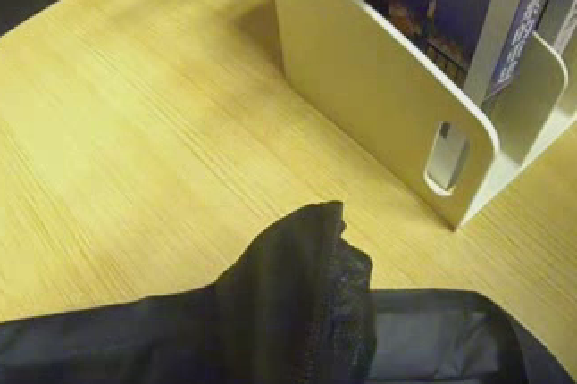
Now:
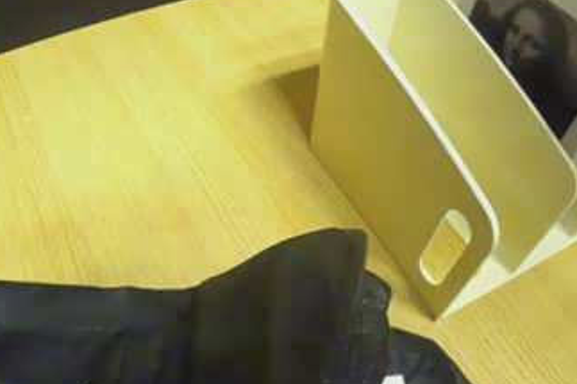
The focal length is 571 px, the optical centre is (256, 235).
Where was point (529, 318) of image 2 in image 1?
[547, 209]
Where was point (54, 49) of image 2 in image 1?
[4, 49]
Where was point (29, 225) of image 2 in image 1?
[35, 231]
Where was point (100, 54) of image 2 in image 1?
[51, 42]
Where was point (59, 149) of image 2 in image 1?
[40, 147]
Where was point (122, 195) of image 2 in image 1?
[116, 178]
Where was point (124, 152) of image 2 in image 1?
[104, 135]
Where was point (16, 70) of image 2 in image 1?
out of view
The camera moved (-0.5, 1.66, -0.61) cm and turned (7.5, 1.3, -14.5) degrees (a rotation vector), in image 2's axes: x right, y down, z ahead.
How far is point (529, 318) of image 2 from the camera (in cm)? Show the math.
In image 1: (547, 209)
Lens distortion: too large to triangulate
Depth: about 44.4 cm
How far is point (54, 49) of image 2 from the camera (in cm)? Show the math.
In image 1: (4, 49)
Lens distortion: too large to triangulate
Depth: about 60.0 cm
